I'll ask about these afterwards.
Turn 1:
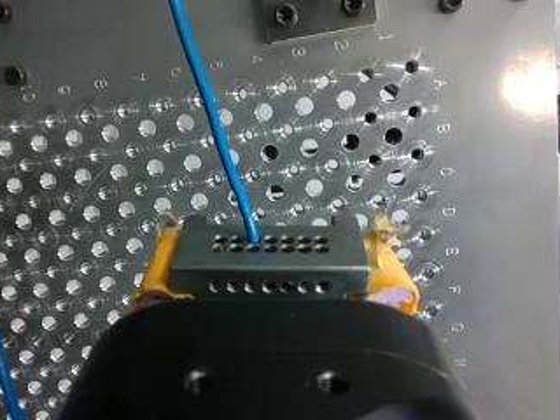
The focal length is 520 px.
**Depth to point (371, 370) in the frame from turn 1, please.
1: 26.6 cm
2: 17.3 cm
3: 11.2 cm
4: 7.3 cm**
4

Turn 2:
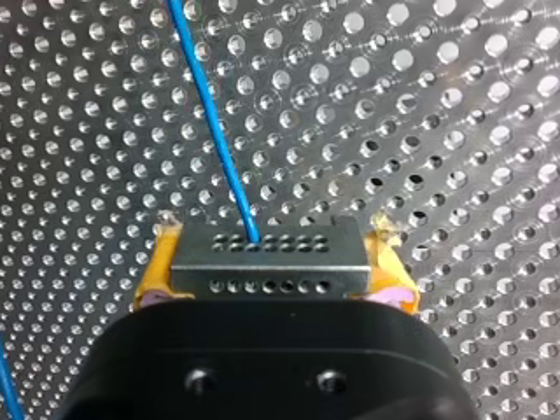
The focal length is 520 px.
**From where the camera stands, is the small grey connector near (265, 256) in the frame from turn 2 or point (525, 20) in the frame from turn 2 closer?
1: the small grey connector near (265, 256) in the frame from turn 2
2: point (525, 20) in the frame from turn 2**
1

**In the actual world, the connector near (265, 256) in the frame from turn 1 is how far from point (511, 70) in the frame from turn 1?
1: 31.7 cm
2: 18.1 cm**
2

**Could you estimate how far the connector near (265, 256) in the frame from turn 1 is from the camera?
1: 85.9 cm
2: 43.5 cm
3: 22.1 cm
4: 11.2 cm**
4

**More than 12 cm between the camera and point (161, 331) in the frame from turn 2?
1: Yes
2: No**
2

